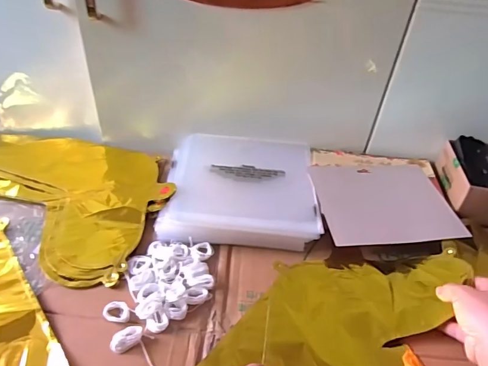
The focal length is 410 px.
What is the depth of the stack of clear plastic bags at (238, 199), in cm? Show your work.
Endpoints: (157, 215), (324, 229)
Real span ~ 25.5 cm
Apparent span = sqrt((324 - 157)**2 + (229 - 215)**2) = 168 px
Distance = focal length * real span / apparent span = 410 * 25.5 / 168 = 62.2 cm
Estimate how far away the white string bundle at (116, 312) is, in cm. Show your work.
Endpoints: (102, 312), (130, 312)
Real span ~ 3.3 cm
Apparent span = 130 - 102 = 28 px
Distance = focal length * real span / apparent span = 410 * 3.3 / 28 = 48.3 cm
